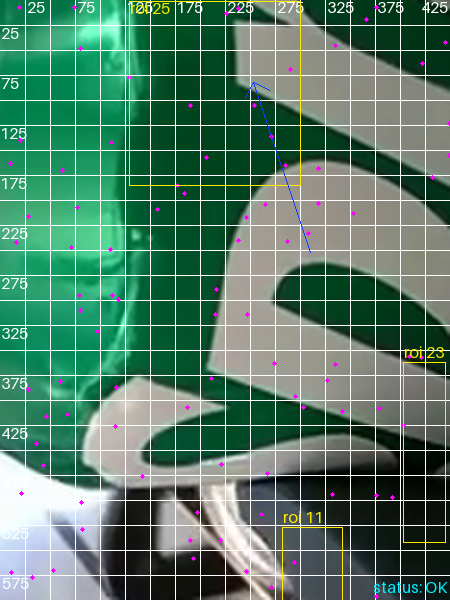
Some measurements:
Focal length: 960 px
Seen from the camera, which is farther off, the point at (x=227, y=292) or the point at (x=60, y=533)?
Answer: the point at (x=60, y=533)
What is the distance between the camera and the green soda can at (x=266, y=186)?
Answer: ~77 mm
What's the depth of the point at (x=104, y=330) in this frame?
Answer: ~77 mm
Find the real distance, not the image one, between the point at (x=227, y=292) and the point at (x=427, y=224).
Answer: ~18 mm
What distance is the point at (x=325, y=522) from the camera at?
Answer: ~83 mm
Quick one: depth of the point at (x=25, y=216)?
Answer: ~76 mm
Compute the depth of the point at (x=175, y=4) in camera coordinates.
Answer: ~77 mm
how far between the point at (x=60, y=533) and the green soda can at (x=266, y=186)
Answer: ~2797 mm
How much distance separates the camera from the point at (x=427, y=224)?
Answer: ~82 mm
